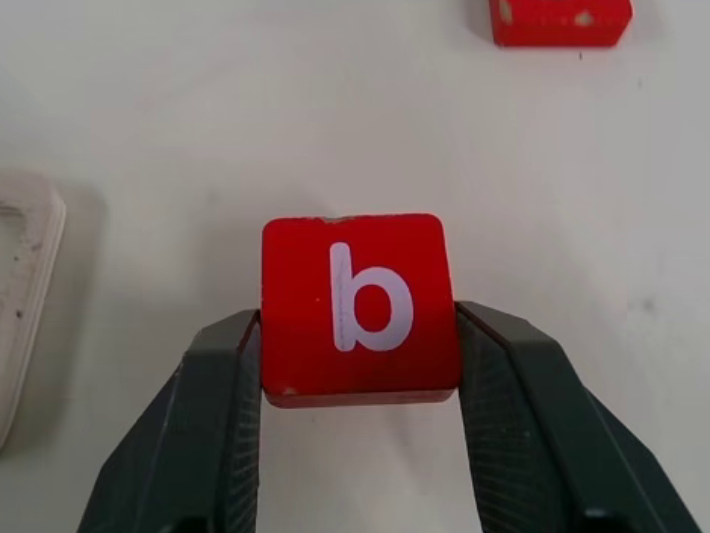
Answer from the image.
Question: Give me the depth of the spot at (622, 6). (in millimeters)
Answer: The depth is 159 mm.

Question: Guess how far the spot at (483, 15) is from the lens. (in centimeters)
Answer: Maybe 16.9 cm.

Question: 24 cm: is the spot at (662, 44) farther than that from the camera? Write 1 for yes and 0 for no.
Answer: 0

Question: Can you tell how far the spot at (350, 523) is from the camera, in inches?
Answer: Maybe 4.5 in.

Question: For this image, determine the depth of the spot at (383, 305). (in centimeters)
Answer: About 9.9 cm.

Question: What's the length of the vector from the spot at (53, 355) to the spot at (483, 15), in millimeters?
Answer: Roughly 142 mm.

